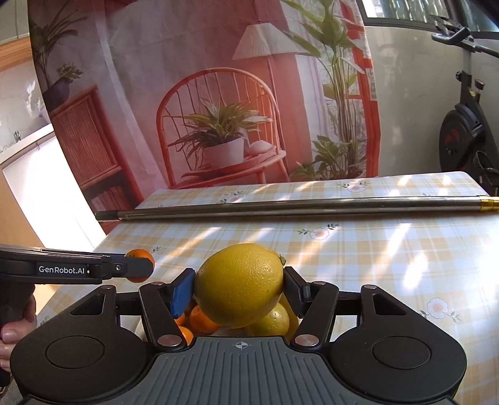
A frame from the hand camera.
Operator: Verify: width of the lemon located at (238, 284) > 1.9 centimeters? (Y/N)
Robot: Y
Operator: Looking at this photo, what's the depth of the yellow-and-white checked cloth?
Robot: roughly 23 centimeters
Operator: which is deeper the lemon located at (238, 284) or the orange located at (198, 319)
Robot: the orange
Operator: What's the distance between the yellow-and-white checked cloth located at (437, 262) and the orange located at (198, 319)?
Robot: roughly 32 centimeters
